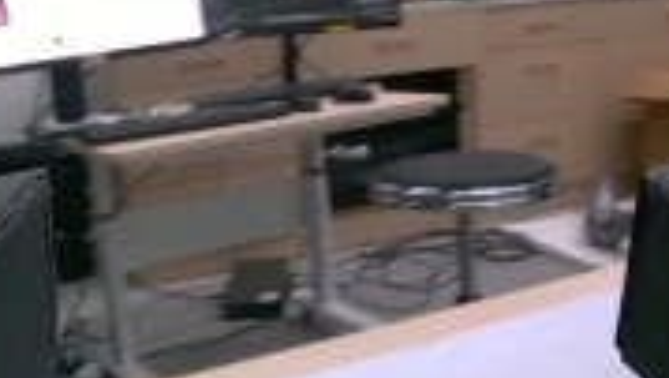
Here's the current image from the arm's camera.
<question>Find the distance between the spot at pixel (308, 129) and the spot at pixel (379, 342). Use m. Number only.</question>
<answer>1.09</answer>
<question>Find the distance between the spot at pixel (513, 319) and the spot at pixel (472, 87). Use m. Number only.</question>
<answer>2.54</answer>
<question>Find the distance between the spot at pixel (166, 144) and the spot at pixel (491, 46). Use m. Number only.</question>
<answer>1.81</answer>
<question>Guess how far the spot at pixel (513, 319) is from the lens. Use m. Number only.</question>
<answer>0.55</answer>
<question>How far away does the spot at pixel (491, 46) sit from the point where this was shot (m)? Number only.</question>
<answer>3.00</answer>
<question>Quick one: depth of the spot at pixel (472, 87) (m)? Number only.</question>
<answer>3.02</answer>
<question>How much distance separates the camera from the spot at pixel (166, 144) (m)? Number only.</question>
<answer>1.47</answer>
